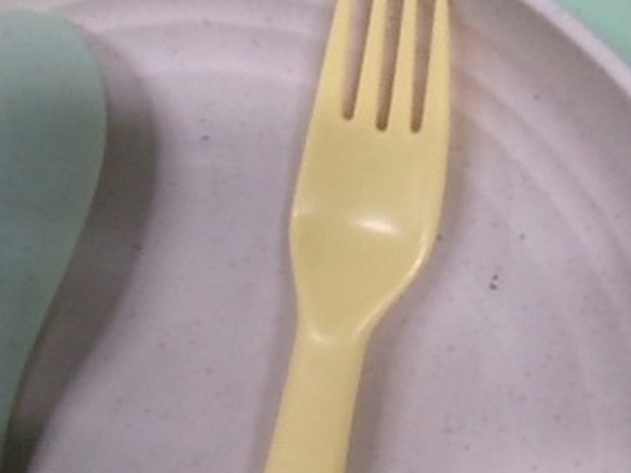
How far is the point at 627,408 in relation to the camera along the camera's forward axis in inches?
5.88

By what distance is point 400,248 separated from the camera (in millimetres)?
143

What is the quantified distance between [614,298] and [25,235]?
10.0 cm

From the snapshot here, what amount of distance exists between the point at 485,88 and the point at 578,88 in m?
0.017

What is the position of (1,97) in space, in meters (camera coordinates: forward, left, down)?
(0.147, 0.051, -0.023)

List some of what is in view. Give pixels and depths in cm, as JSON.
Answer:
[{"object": "pale-yellow fork", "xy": [357, 273], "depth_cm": 14.4}, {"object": "speckled off-white plate", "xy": [602, 386], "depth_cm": 15.0}]

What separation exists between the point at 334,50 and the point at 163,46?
32 millimetres

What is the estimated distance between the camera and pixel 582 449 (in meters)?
0.152

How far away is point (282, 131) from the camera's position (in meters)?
0.157

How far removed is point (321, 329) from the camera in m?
0.146

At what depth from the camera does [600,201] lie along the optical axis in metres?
0.144

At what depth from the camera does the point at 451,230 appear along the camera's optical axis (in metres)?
0.154

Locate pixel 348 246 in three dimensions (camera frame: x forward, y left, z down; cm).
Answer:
(14.4, -0.6, 0.2)

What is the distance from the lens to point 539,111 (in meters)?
0.143

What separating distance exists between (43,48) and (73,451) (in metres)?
0.073
